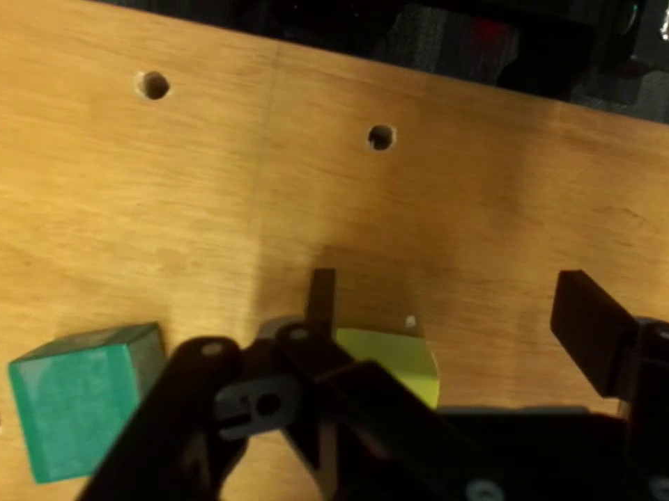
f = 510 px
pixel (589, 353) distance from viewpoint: 0.137m
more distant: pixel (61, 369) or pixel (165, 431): pixel (61, 369)
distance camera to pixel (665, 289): 0.190m
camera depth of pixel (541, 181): 0.185m
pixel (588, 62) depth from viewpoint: 0.167m
